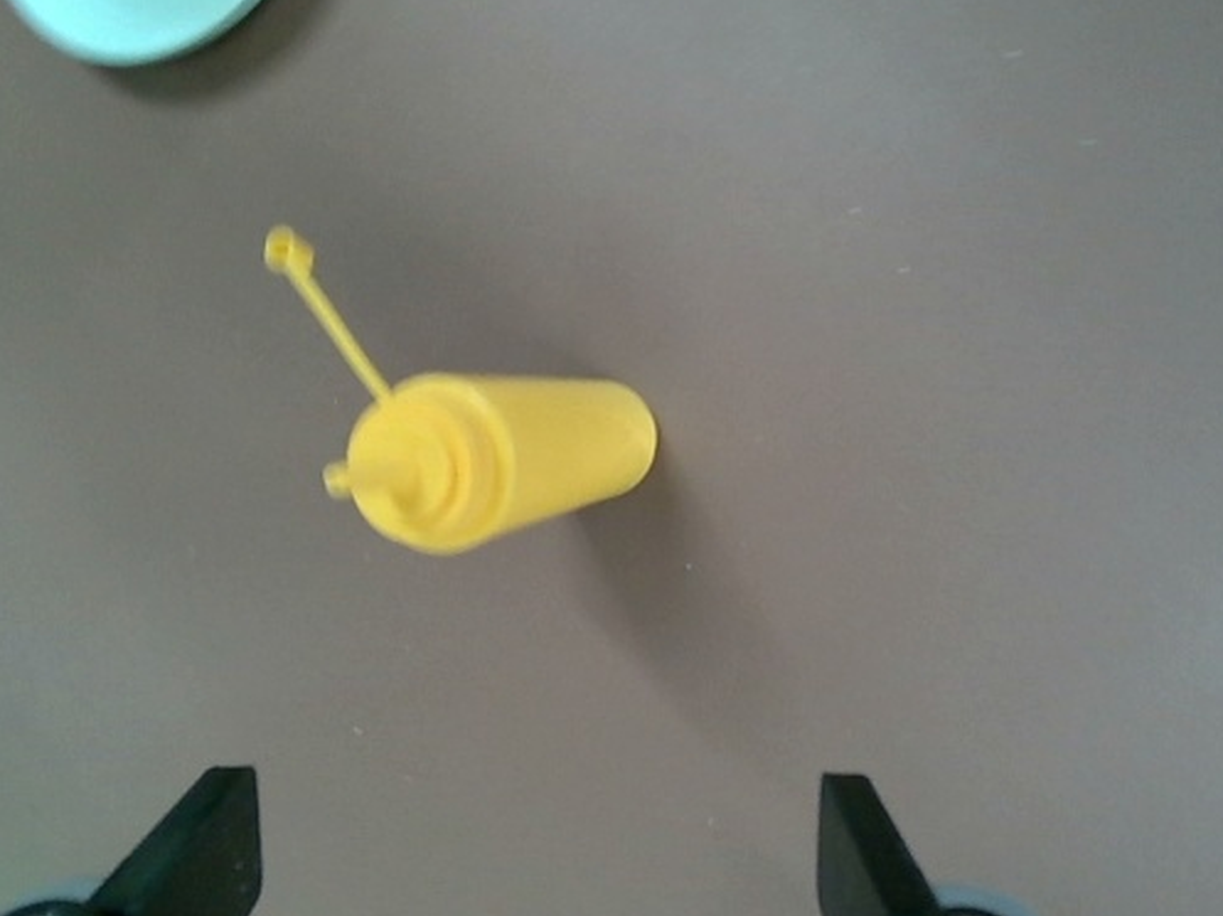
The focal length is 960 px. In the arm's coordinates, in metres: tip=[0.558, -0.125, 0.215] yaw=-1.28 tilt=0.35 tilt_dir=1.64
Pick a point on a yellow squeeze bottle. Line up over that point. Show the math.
Yellow squeeze bottle: pixel (461, 461)
Where the gripper would land: (765, 579)
Offset right in the picture: about -0.052 m
Offset up in the picture: about 0.053 m
Picture right, in the arm's axes = (cos(yaw), sin(yaw)) = (cos(-1.28), sin(-1.28)) = (0.287, -0.958)
Picture up, in the arm's axes = (-sin(yaw), cos(yaw)) = (0.958, 0.287)
Move = offset right * picture right + offset up * picture up = -0.052 * (0.287, -0.958) + 0.053 * (0.958, 0.287) = (0.036, 0.065) m
Goal = tip + move = (0.558, -0.125) + (0.036, 0.065) = (0.594, -0.060) m
Length of the move = sqrt(0.036^2 + 0.065^2) = 0.074 m
Lined up before moving (within 0.02 m)? 0.074 >= 0.02, so no
